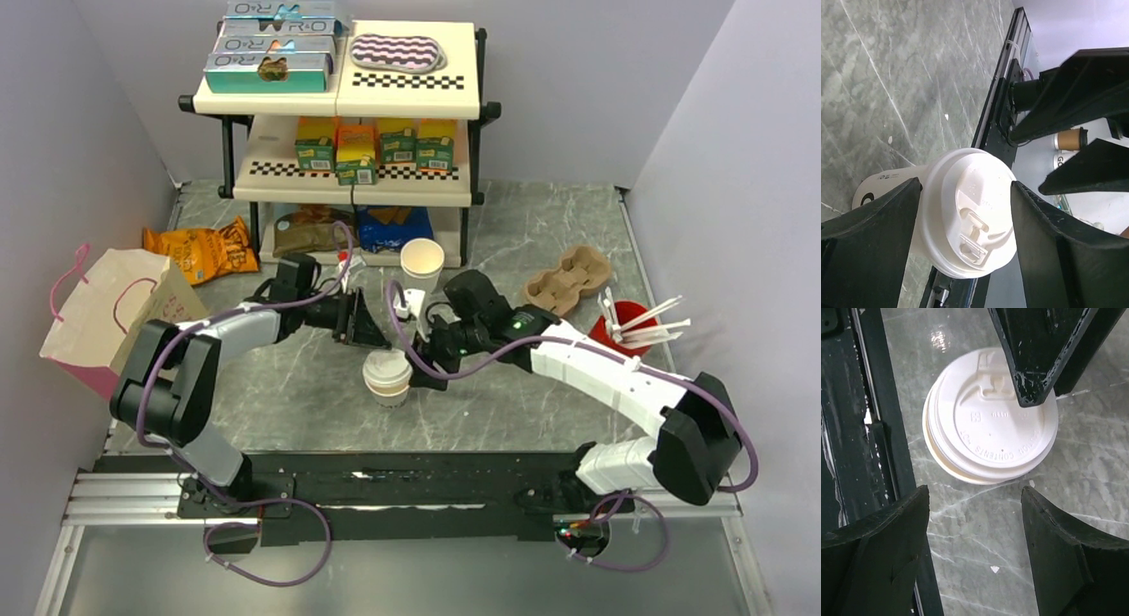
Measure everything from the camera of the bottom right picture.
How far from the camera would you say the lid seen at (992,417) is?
Its depth is about 160 millimetres.
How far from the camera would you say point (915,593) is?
Its depth is about 309 millimetres.
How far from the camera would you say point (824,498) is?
Its depth is about 325 millimetres.
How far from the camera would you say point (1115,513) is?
Its depth is about 260 millimetres.
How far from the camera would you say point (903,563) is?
Its depth is about 103 millimetres.
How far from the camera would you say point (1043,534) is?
Its depth is about 92 millimetres.
